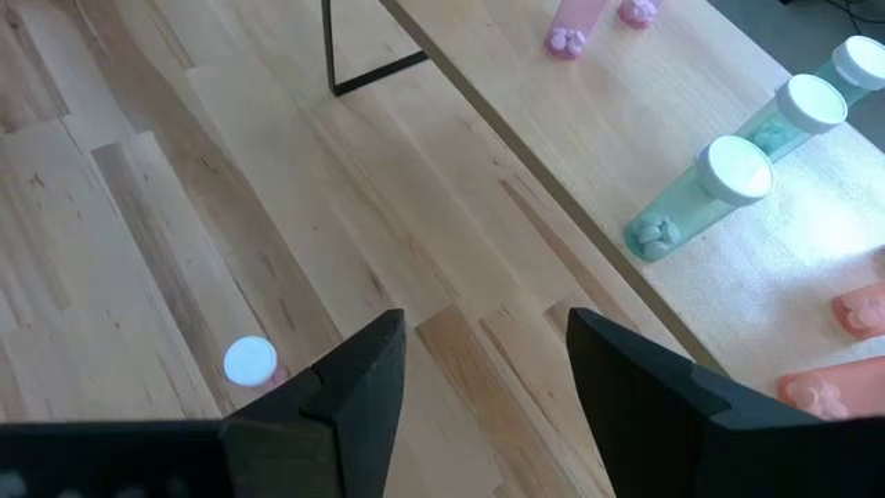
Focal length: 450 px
Can you estimate how wide the white cap @ column 733, row 161 actually is in inches? Return JSON.
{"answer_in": 1.1}
How long would a straight line from the pink bottle @ column 567, row 20 to the white cap @ column 733, row 161 be in inches? Return JSON.
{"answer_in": 5.9}
Estimate depth: the white cap @ column 733, row 161. Use inches. Return JSON.
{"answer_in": 6.2}
What's the distance to the pink bottle @ column 567, row 20 from the camera position in inches? Return JSON.
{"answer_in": 10.3}
